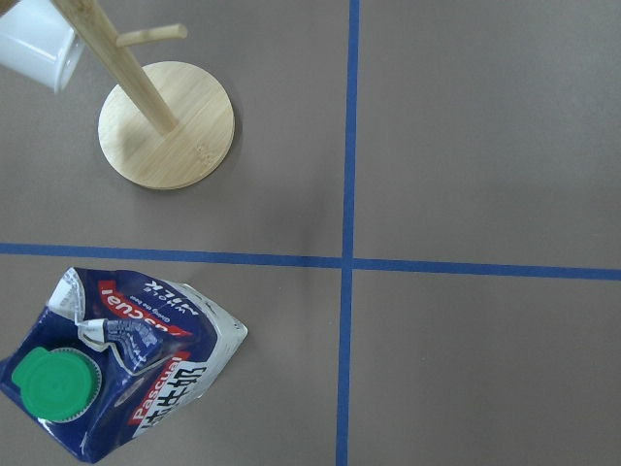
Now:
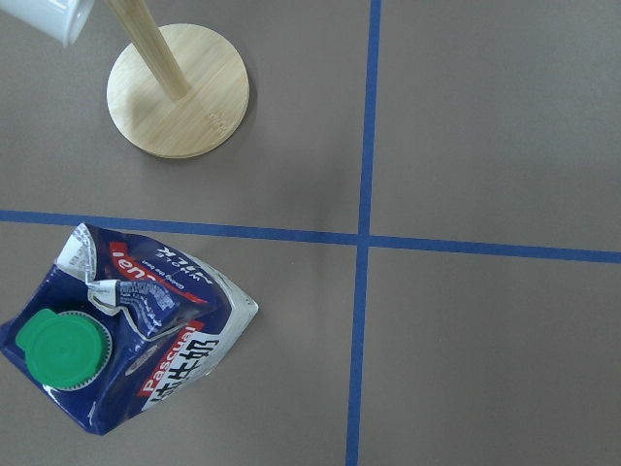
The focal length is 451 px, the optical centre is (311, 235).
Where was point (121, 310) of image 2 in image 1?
[109, 346]
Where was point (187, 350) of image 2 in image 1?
[175, 379]
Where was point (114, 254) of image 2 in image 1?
[102, 292]
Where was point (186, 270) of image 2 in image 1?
[173, 303]
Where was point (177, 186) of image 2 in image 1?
[167, 216]
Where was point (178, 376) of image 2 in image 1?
[167, 403]
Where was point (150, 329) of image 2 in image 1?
[136, 364]
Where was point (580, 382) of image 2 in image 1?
[560, 396]
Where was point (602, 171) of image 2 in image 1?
[574, 190]
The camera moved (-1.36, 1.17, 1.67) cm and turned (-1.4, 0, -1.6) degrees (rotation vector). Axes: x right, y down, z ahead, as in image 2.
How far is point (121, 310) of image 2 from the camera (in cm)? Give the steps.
Match in image 1: (109, 346)
Lens distortion: small
With the camera's turn undone = (109, 346) rotated by (1.4, 0, 1.6) degrees = (107, 329)
Shift in y = 329 − 310 = 19 px
Pixels from centre = 329 − 235 = 94 px
Depth = (focal length × move down − pixels from centre × move ahead) / shift = (451 × 1.17 − 94 × 1.67) / 19 = (527.67 − 156.98) / 19 = 370.69 / 19 = 19.5 cm
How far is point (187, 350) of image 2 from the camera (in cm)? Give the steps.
Match in image 1: (175, 379)
Lens distortion: small
With the camera's turn undone = (175, 379) rotated by (1.4, 0, 1.6) degrees = (172, 363)
Shift in x = 172 − 187 = -15 px
Pixels from centre = 172 − 311 = -139 px
Depth = (focal length × move right − pixels from centre × move ahead) / shift = (451 × (-1.36) − (-139) × 1.67) / (-15) = (-613.36 − (-232.13)) / (-15) = -381.23 / (-15) = 25.4 cm
